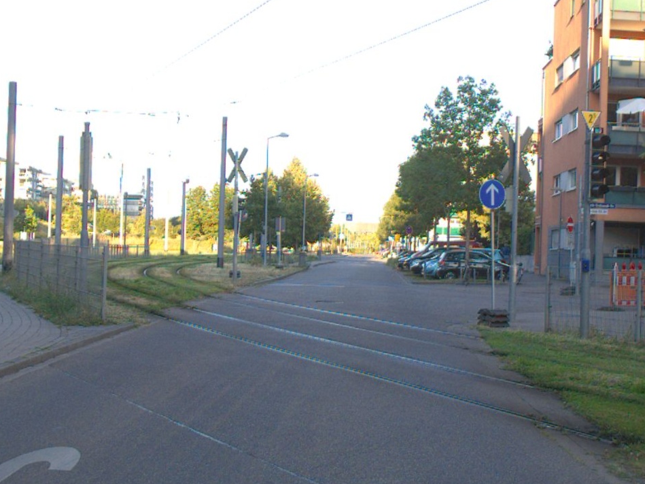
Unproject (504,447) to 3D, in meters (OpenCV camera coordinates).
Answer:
(1.41, 1.52, 8.53)

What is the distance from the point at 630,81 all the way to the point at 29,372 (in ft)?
134

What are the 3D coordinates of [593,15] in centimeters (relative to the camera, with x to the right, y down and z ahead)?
(1250, -995, 5109)

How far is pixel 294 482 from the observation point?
7107 mm

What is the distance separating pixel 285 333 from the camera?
19.0 meters

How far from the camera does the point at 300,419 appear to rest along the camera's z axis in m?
9.66

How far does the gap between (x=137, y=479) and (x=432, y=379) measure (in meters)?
6.22

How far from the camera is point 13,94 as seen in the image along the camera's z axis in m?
37.3

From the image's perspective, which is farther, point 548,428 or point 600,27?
point 600,27

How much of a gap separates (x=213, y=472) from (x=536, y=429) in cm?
334

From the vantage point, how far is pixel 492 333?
19350 mm

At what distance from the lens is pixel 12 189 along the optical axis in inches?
1468

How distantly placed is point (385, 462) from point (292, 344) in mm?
9260

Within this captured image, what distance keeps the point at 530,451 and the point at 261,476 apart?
227 centimetres

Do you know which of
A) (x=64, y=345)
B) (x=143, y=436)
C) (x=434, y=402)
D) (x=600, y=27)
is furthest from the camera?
(x=600, y=27)

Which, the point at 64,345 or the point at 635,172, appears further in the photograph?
the point at 635,172

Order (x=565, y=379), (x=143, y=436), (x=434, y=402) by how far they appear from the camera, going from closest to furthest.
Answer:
(x=143, y=436) → (x=434, y=402) → (x=565, y=379)

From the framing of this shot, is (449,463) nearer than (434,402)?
Yes

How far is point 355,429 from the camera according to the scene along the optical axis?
9200 mm

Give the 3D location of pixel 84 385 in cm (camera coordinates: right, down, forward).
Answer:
(-255, 146, 1170)

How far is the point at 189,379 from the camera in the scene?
12285mm

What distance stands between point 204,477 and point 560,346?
11.0 m

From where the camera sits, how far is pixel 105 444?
8361mm
